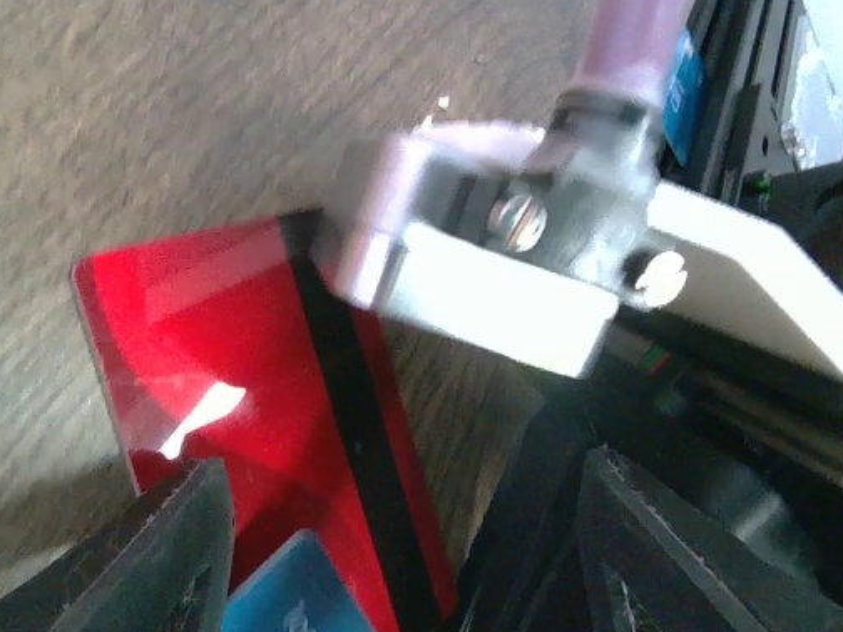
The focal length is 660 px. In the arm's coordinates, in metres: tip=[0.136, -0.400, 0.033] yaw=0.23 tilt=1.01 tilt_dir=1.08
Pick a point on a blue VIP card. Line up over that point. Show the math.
Blue VIP card: pixel (291, 607)
Going straight down, the gripper lands at: (405, 496)
Gap right in the image ≈ -0.008 m
Gap up in the image ≈ -0.016 m
Image right, in the arm's axes = (cos(yaw), sin(yaw)) = (cos(0.23), sin(0.23)) = (0.974, 0.228)
Image up, in the arm's axes = (-sin(yaw), cos(yaw)) = (-0.228, 0.974)
Move = gap right × image right + gap up × image up = -0.008 × (0.974, 0.228) + (-0.016) × (-0.228, 0.974) = (-0.004, -0.017) m
Goal = tip + move = (0.136, -0.400) + (-0.004, -0.017) = (0.132, -0.417) m
Distance to move = √((-0.004)² + (-0.017)²) = 0.017 m
Already lined up (within 0.02 m)? 0.017 < 0.02, so yes
